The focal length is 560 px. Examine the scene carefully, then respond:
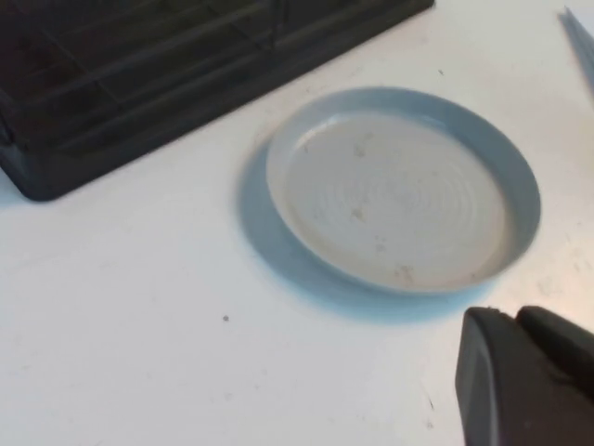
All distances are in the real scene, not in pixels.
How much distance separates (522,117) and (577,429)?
414 mm

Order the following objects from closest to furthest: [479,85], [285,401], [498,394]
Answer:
[498,394]
[285,401]
[479,85]

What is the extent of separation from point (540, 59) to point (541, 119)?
0.081 meters

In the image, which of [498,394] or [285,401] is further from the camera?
[285,401]

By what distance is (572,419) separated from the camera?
0.075 metres

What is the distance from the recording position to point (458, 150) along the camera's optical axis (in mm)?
420

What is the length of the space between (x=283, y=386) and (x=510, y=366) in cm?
23.2

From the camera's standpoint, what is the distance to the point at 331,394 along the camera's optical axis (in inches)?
12.01

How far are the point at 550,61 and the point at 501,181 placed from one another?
0.163 meters

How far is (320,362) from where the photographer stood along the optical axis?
316 mm

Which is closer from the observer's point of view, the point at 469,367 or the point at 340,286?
the point at 469,367

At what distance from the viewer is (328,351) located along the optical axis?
1.052 feet

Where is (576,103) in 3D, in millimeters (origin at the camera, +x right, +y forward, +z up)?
(222, 455, 100)

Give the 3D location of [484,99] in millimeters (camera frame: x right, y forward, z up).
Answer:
(150, 460, 104)

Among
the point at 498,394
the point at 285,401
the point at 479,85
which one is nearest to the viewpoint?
the point at 498,394

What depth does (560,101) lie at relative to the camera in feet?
1.498

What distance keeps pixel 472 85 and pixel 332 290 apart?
0.236 metres

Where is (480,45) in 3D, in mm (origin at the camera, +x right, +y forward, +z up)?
(162, 508, 164)

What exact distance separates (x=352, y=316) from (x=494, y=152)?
0.554 feet

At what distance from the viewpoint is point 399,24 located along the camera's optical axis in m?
0.528

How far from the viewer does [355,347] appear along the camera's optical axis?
0.322m

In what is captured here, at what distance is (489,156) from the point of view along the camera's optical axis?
0.409m

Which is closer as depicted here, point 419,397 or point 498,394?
point 498,394
